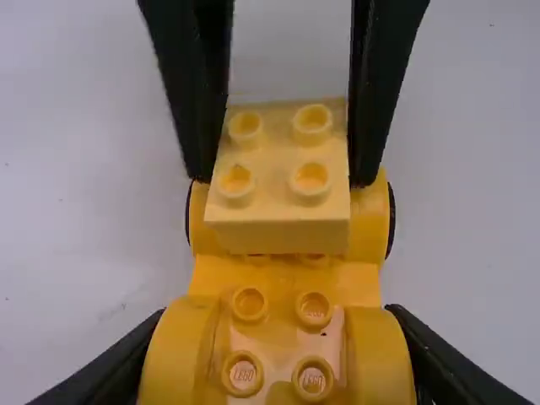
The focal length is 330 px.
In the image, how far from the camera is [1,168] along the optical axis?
141mm

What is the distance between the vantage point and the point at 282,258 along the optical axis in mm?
90

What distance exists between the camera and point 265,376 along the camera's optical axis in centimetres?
7.4

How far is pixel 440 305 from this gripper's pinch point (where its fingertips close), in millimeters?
54

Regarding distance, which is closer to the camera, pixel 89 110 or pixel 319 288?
pixel 319 288

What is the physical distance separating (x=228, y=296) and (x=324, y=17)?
19.0 centimetres

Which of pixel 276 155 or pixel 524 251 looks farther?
pixel 524 251

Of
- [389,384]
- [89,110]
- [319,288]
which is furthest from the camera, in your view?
[89,110]

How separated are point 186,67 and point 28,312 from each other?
9.7 centimetres

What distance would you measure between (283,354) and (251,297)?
1.6cm

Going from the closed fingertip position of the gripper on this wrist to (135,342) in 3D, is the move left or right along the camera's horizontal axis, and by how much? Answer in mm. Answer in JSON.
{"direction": "left", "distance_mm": 31}

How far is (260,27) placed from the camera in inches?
7.83

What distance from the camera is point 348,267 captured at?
0.291 feet

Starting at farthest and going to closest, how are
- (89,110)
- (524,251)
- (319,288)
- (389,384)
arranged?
(89,110) → (524,251) → (319,288) → (389,384)

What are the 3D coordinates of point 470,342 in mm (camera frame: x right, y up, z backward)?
(59, -42, -100)

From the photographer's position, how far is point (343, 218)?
0.069 meters

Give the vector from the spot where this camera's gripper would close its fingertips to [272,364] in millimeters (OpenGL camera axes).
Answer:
(-2, -2, 19)

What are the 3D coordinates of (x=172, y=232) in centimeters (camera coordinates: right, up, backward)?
(-3.9, -1.0, -12.2)

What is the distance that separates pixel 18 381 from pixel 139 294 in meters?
0.039

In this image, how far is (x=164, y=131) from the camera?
0.151 meters

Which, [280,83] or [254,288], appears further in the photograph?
[280,83]

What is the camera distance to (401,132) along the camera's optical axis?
0.149m

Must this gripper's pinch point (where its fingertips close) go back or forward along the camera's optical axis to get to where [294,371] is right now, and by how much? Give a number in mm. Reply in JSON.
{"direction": "back", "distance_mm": 23}

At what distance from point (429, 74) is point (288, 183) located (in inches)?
5.57

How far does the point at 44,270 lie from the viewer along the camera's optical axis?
0.377 ft

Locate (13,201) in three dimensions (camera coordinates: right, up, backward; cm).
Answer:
(-10.6, 0.2, -13.1)

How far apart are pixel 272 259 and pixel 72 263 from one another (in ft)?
0.251
